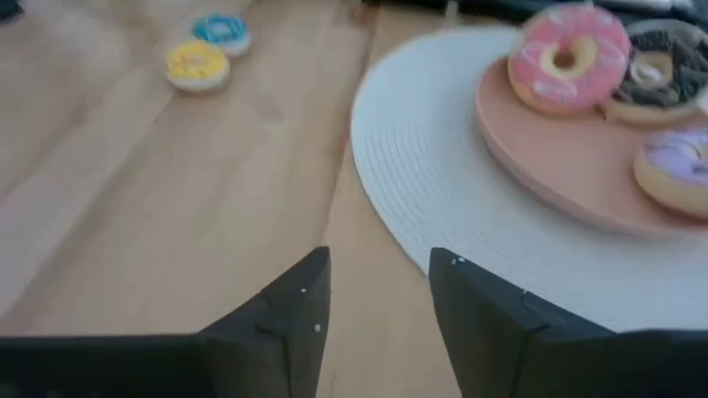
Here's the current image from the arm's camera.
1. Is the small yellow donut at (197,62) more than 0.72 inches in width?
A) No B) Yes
B)
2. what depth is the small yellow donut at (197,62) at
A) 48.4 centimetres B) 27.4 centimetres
B)
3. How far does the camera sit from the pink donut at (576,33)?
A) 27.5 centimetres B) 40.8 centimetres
A)
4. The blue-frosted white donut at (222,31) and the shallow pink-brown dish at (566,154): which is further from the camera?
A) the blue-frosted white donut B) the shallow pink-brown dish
A)
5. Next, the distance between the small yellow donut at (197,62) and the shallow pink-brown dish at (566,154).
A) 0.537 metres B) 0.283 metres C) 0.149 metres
B)
